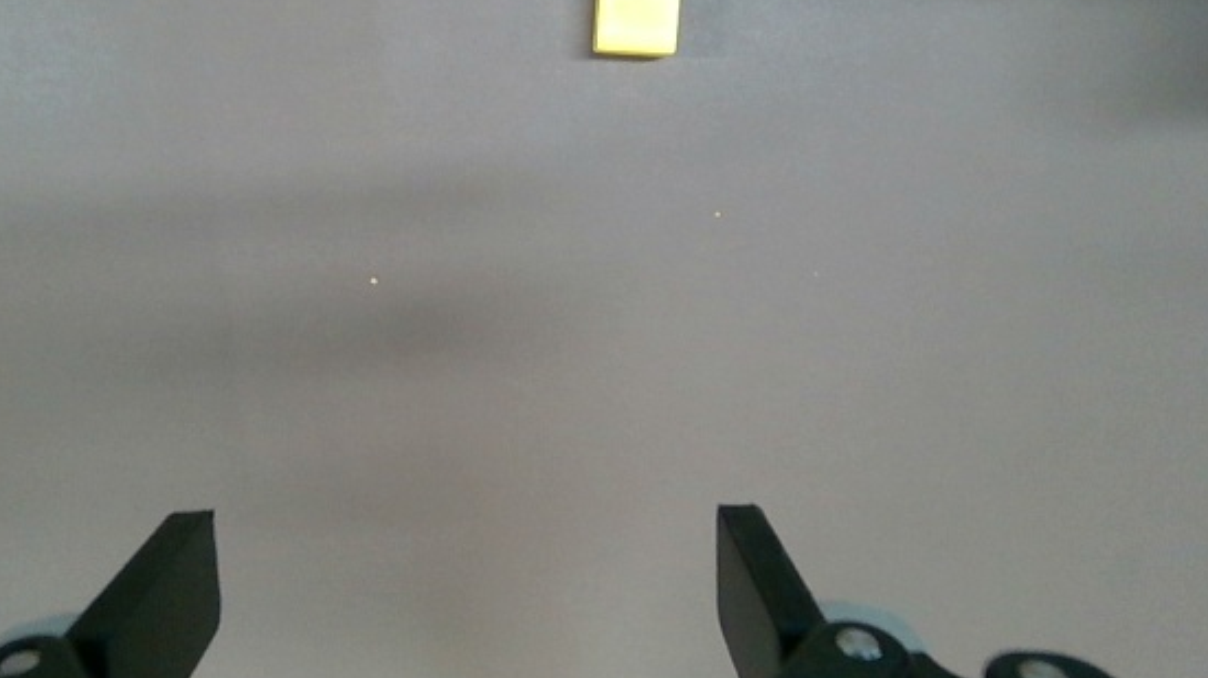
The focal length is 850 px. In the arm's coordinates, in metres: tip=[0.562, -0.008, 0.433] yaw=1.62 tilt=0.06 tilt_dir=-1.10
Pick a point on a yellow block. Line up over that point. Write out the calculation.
Yellow block: at (638, 16)
Where the gripper would land: (537, 211)
Error right in the picture ≈ 0.066 m
Error up in the picture ≈ 0.128 m
Picture right, in the arm's axes = (cos(yaw), sin(yaw)) = (cos(1.62), sin(1.62)) = (-0.049, 0.999)
Picture up, in the arm's axes = (-sin(yaw), cos(yaw)) = (-0.999, -0.049)
Move = error right × picture right + error up × picture up = 0.066 × (-0.049, 0.999) + 0.128 × (-0.999, -0.049) = (-0.131, 0.060) m
Target = tip + move = (0.562, -0.008) + (-0.131, 0.060) = (0.431, 0.052) m
Length of the move = √((-0.131)² + 0.060²) = 0.144 m
Lined up before the move (within 0.02 m)? 0.144 ≥ 0.02, so no
